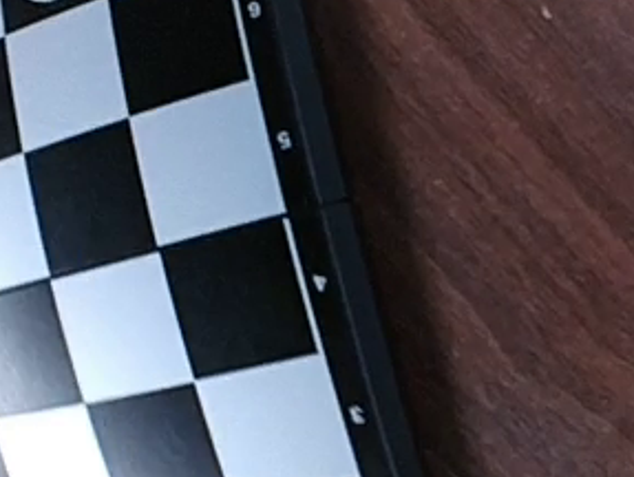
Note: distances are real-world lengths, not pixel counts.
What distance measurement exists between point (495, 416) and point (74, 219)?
0.379 ft

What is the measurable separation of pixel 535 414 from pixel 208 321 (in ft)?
0.27

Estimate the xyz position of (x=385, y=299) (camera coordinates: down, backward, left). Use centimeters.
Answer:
(1.5, -18.4, -1.7)

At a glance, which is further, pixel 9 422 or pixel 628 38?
pixel 9 422

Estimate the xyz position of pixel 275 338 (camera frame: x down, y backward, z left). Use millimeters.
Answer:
(23, -173, 10)

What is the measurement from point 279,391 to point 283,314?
1.8cm

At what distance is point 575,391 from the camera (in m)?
0.18

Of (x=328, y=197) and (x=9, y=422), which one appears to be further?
(x=9, y=422)

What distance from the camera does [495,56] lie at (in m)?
0.17

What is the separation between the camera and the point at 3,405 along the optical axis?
0.620ft

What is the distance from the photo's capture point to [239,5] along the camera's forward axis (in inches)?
6.70

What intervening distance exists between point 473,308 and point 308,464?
0.06m

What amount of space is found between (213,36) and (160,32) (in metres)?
0.01

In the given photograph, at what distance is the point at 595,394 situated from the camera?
0.575 ft

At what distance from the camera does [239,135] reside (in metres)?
0.17

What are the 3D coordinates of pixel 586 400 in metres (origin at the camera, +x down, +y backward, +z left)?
(0.041, -0.176, -0.066)

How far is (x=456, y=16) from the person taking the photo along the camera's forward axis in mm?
177

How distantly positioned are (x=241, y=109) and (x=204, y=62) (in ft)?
0.05

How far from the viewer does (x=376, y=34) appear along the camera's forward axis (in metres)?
0.18

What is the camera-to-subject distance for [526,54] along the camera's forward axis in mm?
174
